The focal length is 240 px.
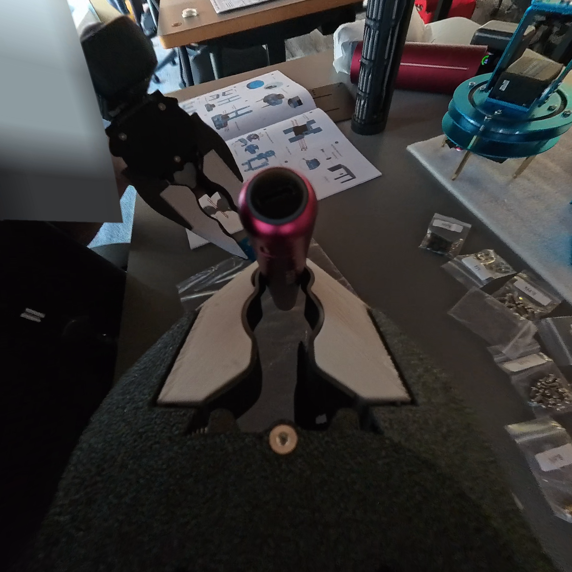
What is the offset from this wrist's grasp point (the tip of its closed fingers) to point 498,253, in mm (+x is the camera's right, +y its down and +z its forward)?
(232, -20, 109)

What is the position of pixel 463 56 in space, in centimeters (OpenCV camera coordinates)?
(27.1, -35.1, 36.6)

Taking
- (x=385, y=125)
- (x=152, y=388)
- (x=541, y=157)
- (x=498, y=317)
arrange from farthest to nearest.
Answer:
(x=385, y=125) → (x=541, y=157) → (x=498, y=317) → (x=152, y=388)

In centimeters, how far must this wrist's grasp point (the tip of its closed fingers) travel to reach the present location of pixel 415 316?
16.4

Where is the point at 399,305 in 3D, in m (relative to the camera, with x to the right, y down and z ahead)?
(0.117, 0.020, 0.247)

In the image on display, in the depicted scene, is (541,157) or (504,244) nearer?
(504,244)

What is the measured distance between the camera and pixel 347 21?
0.89 m

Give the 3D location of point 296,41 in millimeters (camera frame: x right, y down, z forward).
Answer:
(111, -2571, 2524)

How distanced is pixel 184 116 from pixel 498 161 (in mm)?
366

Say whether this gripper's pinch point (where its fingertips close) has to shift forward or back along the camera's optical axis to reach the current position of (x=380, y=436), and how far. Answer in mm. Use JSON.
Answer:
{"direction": "back", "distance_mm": 100}

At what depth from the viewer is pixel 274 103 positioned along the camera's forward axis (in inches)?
17.62

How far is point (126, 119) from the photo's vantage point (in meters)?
0.20

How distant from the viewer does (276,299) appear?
14.2cm

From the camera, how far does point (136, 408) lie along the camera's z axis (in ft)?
0.20

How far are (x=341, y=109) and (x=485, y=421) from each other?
19.55 inches

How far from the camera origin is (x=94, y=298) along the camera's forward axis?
0.27 meters

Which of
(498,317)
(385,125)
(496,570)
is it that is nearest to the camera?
(496,570)

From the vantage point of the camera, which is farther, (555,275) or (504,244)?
(504,244)

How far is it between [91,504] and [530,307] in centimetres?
32.4

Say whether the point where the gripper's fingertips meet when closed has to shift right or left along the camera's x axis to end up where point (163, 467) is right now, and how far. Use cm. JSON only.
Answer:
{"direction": "left", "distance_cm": 2.3}

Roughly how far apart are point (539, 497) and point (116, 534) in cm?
26.3

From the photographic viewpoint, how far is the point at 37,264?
228 millimetres

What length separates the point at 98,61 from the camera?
0.13 metres

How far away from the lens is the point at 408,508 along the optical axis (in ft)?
0.14

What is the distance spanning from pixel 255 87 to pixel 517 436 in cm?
67.0

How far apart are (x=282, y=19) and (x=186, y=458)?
115.3cm

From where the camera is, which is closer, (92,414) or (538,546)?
(538,546)
